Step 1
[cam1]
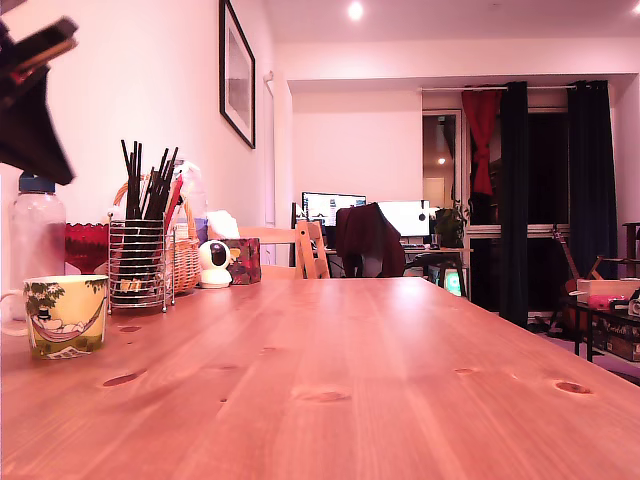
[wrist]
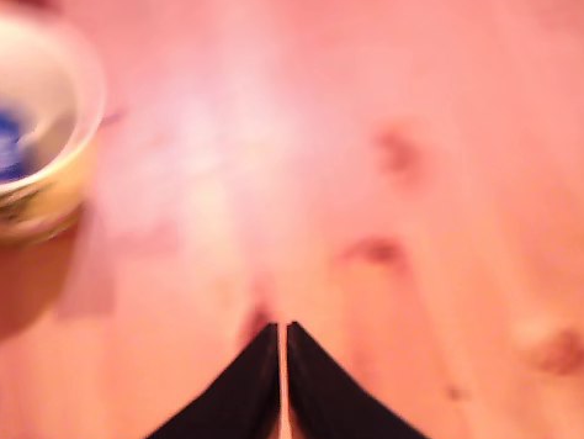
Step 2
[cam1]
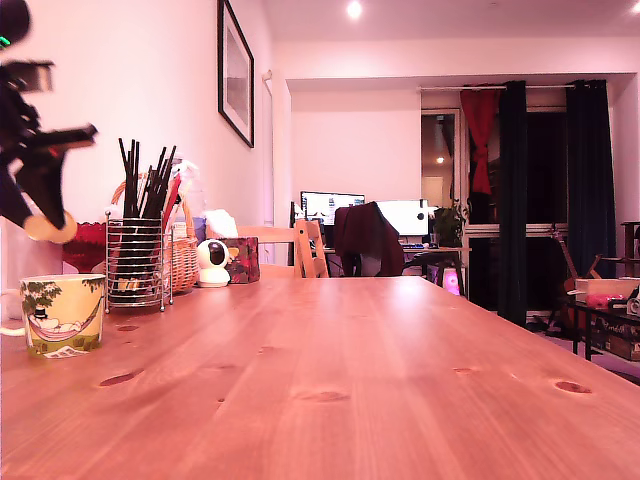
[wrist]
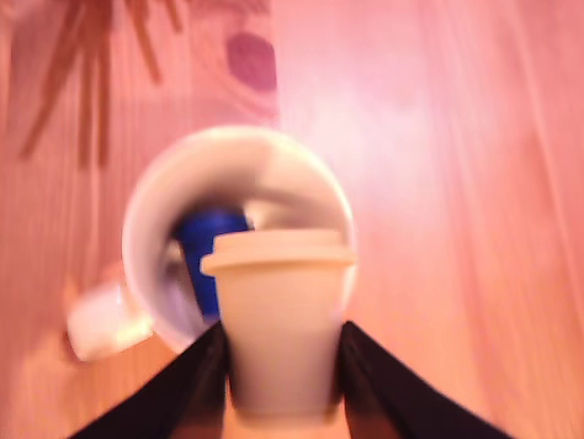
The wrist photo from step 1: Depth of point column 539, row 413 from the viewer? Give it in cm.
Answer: 32 cm.
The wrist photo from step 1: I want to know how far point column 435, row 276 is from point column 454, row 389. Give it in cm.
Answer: 7 cm.
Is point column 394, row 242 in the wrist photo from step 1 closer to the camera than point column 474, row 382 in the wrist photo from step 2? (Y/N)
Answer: N.
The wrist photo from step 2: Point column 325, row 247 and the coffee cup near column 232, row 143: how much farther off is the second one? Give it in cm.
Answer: 9 cm.
